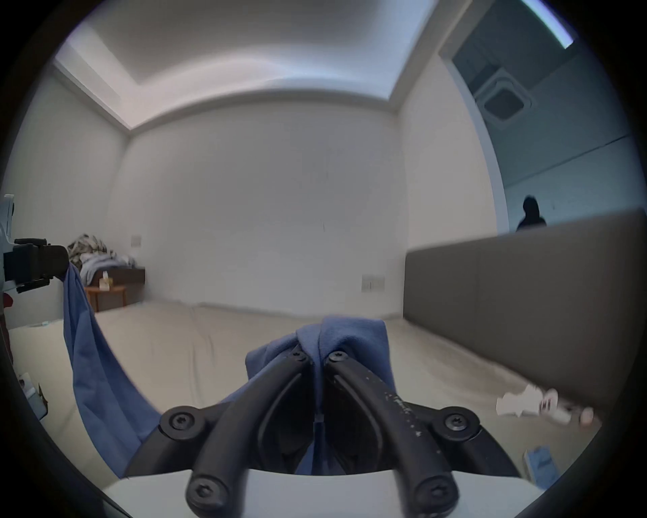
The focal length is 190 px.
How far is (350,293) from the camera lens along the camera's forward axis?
4.520 ft

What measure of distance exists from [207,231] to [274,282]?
0.684 m

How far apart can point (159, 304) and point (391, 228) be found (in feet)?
6.306

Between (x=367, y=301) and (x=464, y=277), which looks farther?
(x=367, y=301)

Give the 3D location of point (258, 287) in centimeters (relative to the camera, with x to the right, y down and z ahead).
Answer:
(-47.9, 20.5, 133.7)

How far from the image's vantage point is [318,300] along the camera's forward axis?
136.2 centimetres

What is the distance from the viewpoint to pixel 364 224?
139.8cm

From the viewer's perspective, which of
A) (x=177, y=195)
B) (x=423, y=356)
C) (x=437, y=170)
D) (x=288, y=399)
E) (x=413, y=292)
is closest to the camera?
(x=288, y=399)

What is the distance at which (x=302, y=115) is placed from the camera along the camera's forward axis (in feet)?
4.545

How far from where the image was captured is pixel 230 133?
133.8 centimetres

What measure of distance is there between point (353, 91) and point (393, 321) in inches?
77.26

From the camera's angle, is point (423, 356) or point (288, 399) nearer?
point (288, 399)

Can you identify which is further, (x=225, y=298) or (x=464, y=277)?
(x=225, y=298)

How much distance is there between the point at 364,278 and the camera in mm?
1387

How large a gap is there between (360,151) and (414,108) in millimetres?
629

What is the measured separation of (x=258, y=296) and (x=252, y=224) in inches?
20.97

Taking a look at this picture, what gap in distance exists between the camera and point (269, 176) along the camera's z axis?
135.9 cm

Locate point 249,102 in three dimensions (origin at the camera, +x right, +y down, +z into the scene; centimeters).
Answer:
(-72.1, -152.4, 134.1)

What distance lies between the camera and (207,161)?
1322mm

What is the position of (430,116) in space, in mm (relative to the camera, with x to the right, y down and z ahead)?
(749, -1002, 950)

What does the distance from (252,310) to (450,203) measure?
149.5 cm

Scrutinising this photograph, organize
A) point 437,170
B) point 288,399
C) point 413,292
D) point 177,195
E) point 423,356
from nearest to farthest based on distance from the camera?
1. point 288,399
2. point 423,356
3. point 437,170
4. point 413,292
5. point 177,195

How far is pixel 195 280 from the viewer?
1.301 meters
